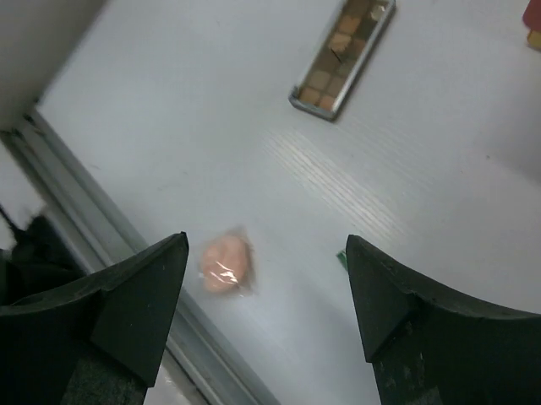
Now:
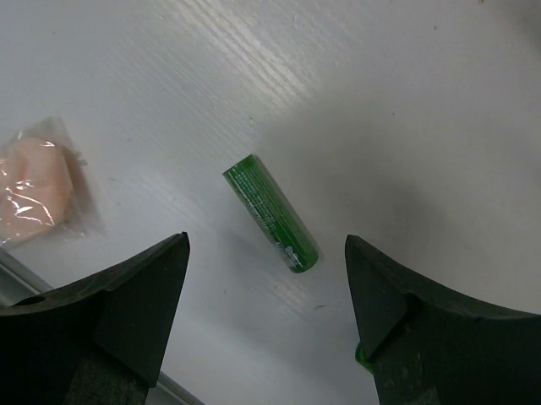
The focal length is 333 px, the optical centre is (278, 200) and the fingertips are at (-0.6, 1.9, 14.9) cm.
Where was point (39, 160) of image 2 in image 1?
[232, 246]
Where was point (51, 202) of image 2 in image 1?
[237, 271]
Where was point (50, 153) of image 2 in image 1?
[238, 243]
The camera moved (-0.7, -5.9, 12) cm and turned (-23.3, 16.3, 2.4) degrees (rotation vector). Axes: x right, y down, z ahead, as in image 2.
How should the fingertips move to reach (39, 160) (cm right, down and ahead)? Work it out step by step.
Same point in image 1: (232, 246)
Lens distortion: small
With the camera's turn undone = (232, 246) rotated by (23.3, -16.3, -2.4) degrees = (124, 109)
Disparity in x = 124 - 39 = 85 px
Pixels from centre = 124 - 278 = -154 px
Depth = (focal length · move right - pixels from centre · move ahead) / disparity = (333 · (-0.7) - (-154) · 12) / 85 = (-233.1 - (-1848)) / 85 = 1614.9 / 85 = 19.0 cm
Right of the camera ≈ -13.8 cm
Down from the camera ≈ -2.3 cm
Offset = (right, down, depth) - fingertips = (-13.8, -2.3, 19.0) - (-0.6, 1.9, 14.9) = (-13.2, -4.2, 4.1) cm
Is that point where the fingertips would close? no
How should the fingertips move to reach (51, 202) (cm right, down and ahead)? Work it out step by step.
Same point in image 1: (237, 271)
Lens distortion: small
With the camera's turn undone = (237, 271) rotated by (23.3, -16.3, -2.4) degrees = (134, 137)
Disparity in x = 134 - 51 = 83 px
Pixels from centre = 134 - 278 = -144 px
Depth = (focal length · move right - pixels from centre · move ahead) / disparity = (333 · (-0.7) - (-144) · 12) / 83 = (-233.1 - (-1728)) / 83 = 1494.9 / 83 = 18.0 cm
Right of the camera ≈ -12.4 cm
Down from the camera ≈ 0.2 cm
Offset = (right, down, depth) - fingertips = (-12.4, 0.2, 18.0) - (-0.6, 1.9, 14.9) = (-11.8, -1.7, 3.1) cm
Is that point where the fingertips would close? no
